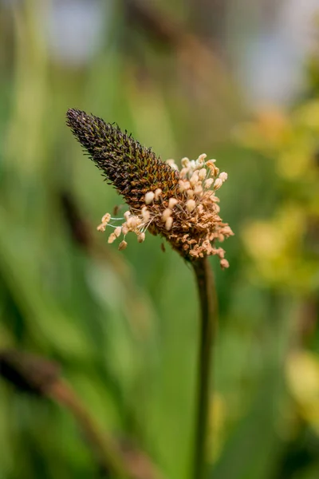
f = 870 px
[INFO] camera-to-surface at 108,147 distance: 4 in
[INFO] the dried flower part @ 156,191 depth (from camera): 5 in
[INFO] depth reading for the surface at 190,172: 5 in
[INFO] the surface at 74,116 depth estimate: 4 in
